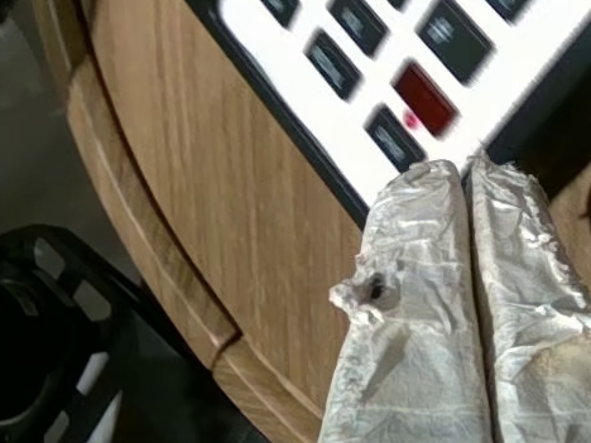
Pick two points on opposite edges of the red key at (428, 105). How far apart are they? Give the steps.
Real span ≈ 1.4 cm
Endpoints: (401, 73), (448, 128)
Span in the image = √((448 - 401)² + (128 - 73)²) = 72 px
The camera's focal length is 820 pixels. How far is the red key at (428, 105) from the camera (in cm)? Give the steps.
Depth = focal length × real span / span in the image = 820 × 1.4 / 72 = 15.9 cm
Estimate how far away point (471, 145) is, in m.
0.152
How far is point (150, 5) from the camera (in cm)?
25.8
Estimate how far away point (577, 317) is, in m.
0.092
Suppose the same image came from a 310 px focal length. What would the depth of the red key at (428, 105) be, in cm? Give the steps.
Depth = focal length × real span / span in the image = 310 × 1.4 / 72 = 6.0 cm
